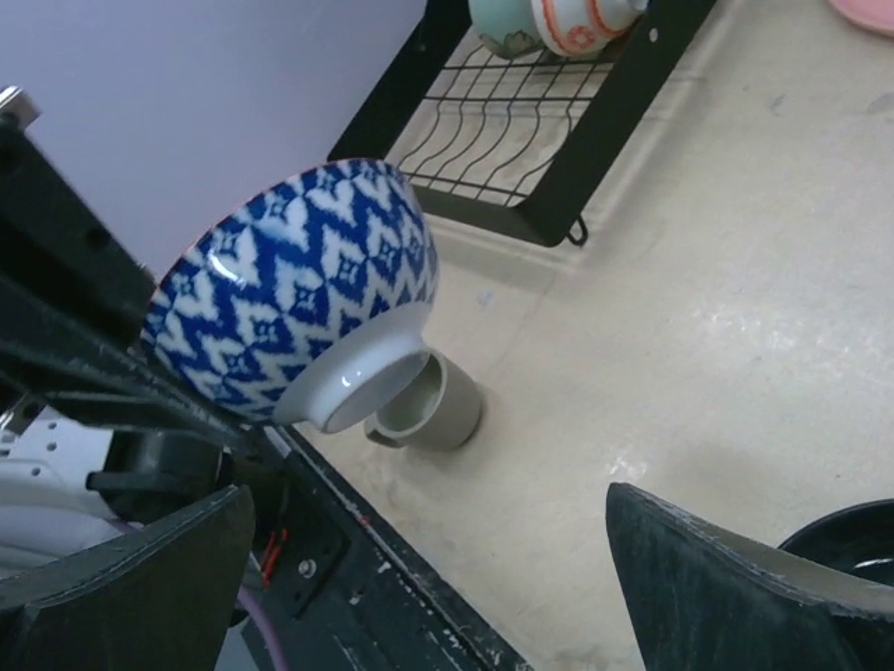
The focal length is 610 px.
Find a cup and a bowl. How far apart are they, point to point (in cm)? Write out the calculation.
Cup: at (429, 418), depth ≈ 38.4 cm
Bowl: at (289, 308), depth ≈ 18.2 cm
Gap in the image plane ≈ 7.1 cm
Depth gap = 38.4 - 18.2 = 20.2 cm
Total distance = sqrt(gap in the image plane^2 + depth gap^2) = sqrt(7.1^2 + 20.2^2) = 21.4 cm
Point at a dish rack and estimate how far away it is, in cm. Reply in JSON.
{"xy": [503, 132], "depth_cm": 54.5}
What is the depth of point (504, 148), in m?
0.53
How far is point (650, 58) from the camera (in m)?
0.41
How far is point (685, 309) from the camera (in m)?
0.36
